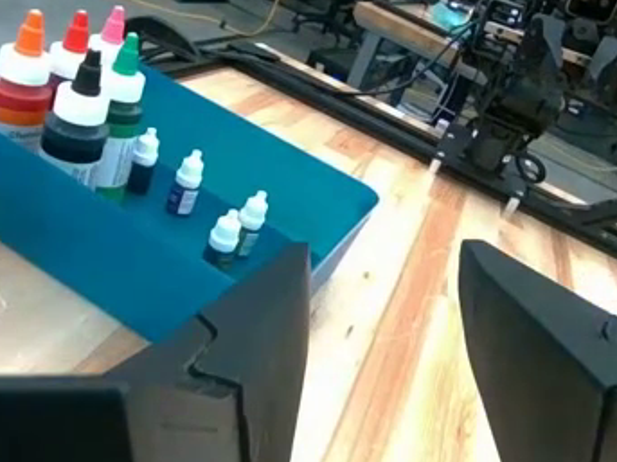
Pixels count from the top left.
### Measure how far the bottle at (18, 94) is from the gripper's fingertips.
294 millimeters

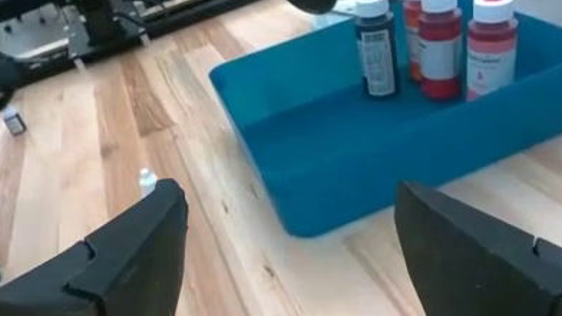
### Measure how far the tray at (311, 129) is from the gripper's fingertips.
325 millimeters

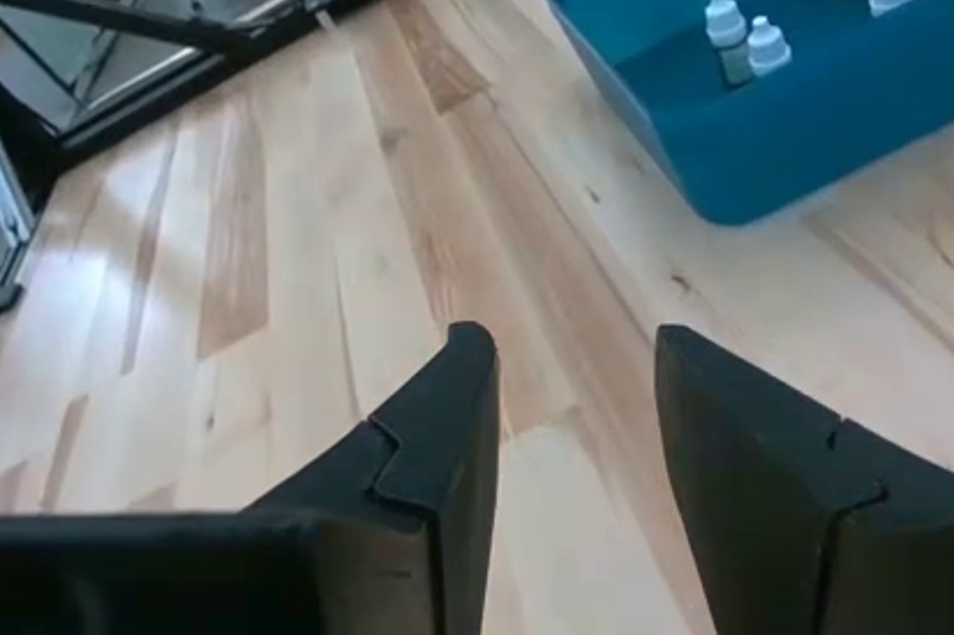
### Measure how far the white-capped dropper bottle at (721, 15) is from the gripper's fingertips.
281 millimeters

